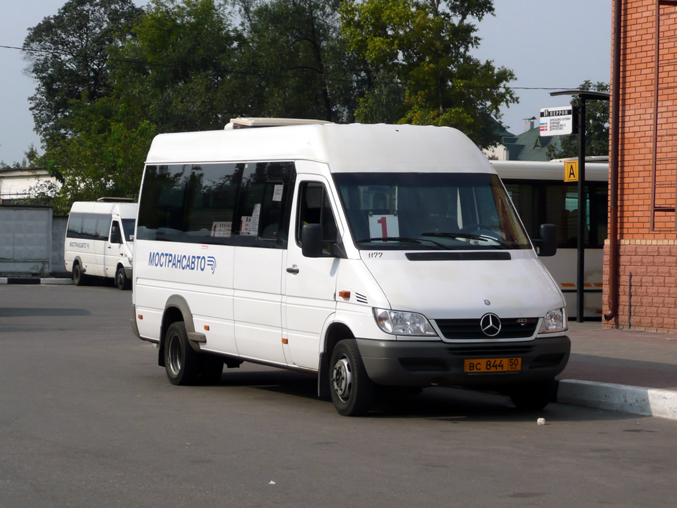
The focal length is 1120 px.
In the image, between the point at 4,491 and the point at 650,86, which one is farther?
the point at 650,86

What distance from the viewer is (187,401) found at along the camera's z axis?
35.4ft

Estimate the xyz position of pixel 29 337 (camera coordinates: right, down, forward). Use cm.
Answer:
(-483, 131, 1753)

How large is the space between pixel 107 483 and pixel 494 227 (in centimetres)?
476

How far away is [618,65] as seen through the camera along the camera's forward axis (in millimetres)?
17906

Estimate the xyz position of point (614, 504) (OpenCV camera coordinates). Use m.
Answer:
(1.56, 1.41, 6.32)

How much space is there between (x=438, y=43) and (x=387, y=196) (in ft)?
141

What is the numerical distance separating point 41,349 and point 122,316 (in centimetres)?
649

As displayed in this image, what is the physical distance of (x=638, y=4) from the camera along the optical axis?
1759 centimetres

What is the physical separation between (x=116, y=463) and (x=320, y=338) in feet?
9.46

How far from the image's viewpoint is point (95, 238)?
110 ft

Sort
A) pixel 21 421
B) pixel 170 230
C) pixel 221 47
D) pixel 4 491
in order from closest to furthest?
pixel 4 491 < pixel 21 421 < pixel 170 230 < pixel 221 47

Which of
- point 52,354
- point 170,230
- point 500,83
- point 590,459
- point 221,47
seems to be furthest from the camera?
point 221,47

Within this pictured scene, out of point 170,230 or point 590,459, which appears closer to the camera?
point 590,459

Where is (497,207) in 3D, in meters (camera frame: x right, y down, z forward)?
(1.48, -0.43, 10.43)

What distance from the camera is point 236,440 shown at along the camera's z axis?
331 inches

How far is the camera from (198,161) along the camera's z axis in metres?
12.3

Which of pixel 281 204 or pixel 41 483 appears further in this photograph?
pixel 281 204

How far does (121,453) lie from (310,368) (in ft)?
8.76

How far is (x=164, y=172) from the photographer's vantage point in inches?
509

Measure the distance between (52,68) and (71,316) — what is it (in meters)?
57.8

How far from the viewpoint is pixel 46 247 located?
37188 millimetres

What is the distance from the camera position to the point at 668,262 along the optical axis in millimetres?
16969
